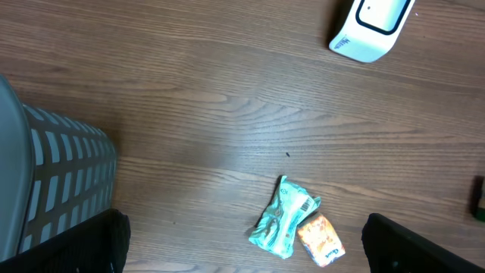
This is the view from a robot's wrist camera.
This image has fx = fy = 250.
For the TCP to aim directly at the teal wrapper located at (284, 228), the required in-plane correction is six centimetres right and twenty-three centimetres down.
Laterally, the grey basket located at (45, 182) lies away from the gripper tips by fourteen centimetres left.
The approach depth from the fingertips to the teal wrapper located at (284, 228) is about twenty-one centimetres.
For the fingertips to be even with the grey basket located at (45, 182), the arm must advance seven centimetres.
